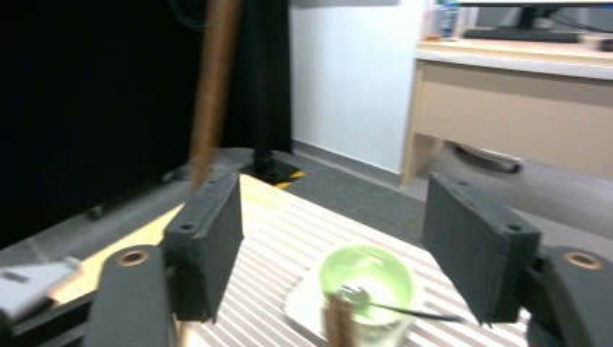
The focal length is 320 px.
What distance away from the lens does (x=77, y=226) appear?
1.47 meters

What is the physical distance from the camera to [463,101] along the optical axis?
1.34m

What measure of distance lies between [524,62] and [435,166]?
807 mm

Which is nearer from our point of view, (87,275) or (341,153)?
(87,275)

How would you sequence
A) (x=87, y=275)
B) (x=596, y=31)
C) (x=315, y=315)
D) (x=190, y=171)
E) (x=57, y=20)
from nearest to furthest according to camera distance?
1. (x=315, y=315)
2. (x=87, y=275)
3. (x=57, y=20)
4. (x=596, y=31)
5. (x=190, y=171)

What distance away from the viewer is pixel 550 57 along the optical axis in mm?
1095

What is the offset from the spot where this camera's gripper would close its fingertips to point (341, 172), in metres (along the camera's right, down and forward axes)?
(0.202, -0.009, 1.725)

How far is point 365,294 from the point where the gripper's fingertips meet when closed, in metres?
0.34

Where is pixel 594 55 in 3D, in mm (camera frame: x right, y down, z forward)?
(968, -394, 1047)

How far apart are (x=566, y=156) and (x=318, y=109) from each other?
1.18m

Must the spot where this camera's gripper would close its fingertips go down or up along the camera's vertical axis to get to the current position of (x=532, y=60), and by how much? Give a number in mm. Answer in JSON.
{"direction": "up", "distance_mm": 409}

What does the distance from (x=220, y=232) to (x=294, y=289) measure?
1.246 ft

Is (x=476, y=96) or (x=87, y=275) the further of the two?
(x=476, y=96)

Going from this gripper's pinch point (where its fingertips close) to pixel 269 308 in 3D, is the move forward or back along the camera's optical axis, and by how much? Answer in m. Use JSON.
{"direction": "forward", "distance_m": 0.313}

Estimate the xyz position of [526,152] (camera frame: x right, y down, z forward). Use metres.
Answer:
(0.899, -0.084, 1.268)

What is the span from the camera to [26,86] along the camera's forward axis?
1110 millimetres

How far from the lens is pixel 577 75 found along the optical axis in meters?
1.05

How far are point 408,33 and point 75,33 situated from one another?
4.299ft

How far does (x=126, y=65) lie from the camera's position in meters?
1.33

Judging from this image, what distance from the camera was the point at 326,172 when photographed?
1.84m

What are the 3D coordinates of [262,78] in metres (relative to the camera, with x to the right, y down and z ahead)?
(-0.215, -0.469, 1.560)

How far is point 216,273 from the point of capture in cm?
7.5

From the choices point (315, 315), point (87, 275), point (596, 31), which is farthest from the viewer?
point (596, 31)

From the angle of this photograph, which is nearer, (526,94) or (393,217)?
(526,94)

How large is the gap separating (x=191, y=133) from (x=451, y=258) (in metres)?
1.78

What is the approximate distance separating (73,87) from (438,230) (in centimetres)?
151.2

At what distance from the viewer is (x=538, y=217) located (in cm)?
143.7
